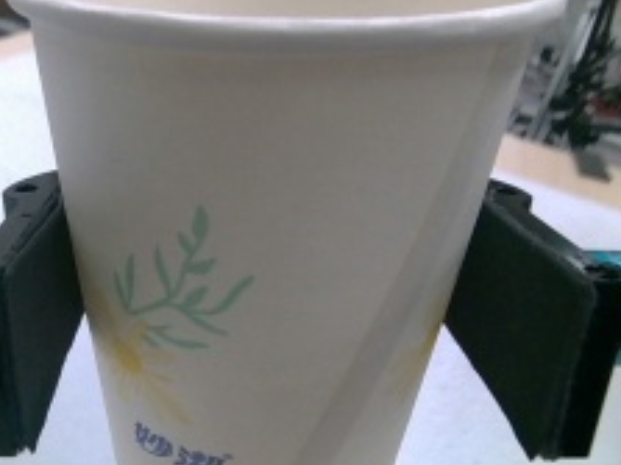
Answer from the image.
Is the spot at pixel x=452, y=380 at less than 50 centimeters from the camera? yes
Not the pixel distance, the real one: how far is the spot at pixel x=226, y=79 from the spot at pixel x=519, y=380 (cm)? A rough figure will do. Going straight from the spot at pixel x=226, y=79 to the spot at pixel x=519, y=380 covers 6 centimeters.
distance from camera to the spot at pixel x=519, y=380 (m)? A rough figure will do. From the lens, the spot at pixel x=519, y=380 is about 0.09 meters away.
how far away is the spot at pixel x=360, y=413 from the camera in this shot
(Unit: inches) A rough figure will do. From the viewpoint of this photo, the spot at pixel x=360, y=413 is 3 inches away.
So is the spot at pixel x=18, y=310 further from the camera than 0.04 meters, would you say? yes
